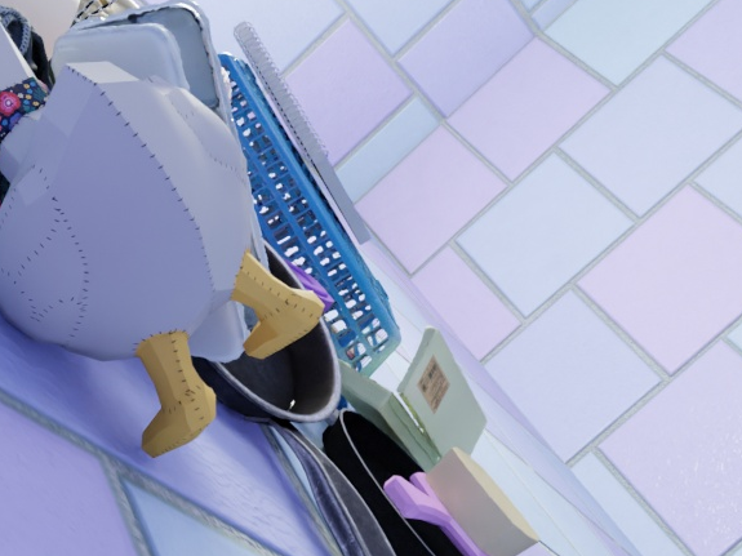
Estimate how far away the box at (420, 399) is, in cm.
104.9
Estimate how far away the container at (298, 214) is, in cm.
115.9
